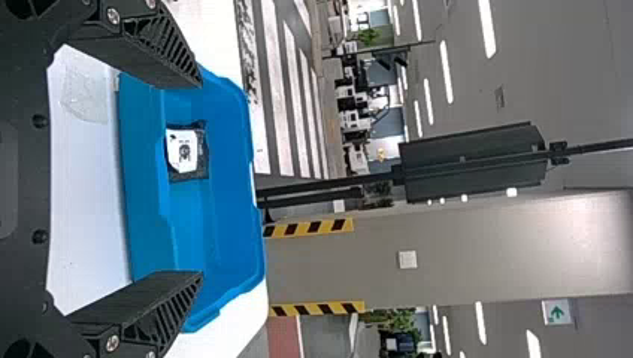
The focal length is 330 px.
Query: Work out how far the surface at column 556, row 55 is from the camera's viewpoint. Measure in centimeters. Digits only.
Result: 294.8
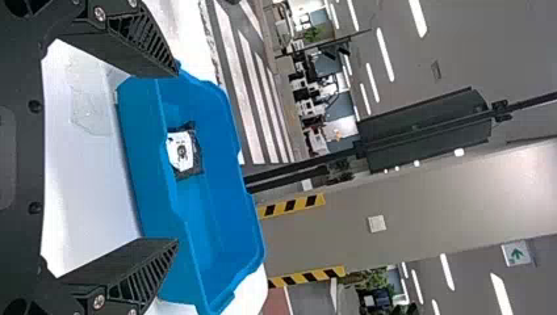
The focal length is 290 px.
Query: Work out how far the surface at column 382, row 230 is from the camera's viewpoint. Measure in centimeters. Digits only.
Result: 237.8
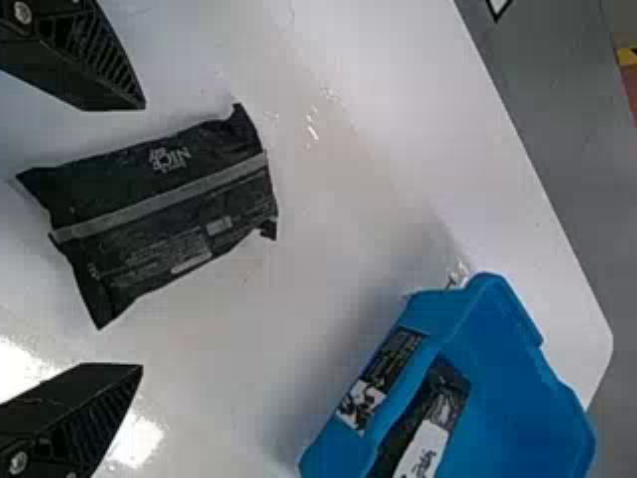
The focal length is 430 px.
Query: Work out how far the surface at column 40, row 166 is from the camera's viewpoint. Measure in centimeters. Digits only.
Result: 21.9
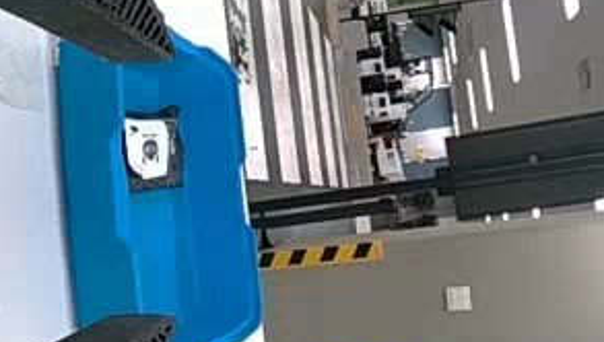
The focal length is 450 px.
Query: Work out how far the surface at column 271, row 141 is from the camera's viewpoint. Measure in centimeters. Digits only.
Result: 342.8
